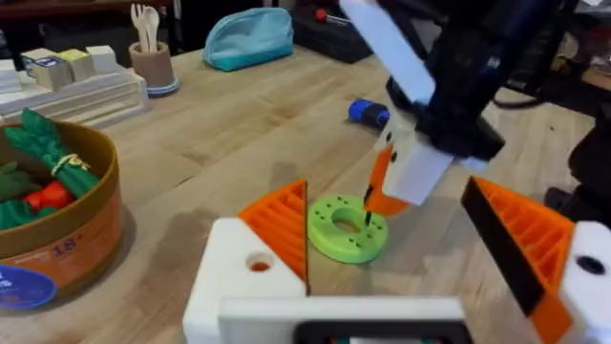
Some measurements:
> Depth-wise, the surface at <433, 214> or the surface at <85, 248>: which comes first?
The surface at <85, 248> is nearer.
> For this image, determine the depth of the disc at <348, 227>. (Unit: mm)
392 mm or so.
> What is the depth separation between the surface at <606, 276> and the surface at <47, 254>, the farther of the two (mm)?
About 135 mm.
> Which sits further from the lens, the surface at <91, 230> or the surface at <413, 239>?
It would be the surface at <413, 239>.
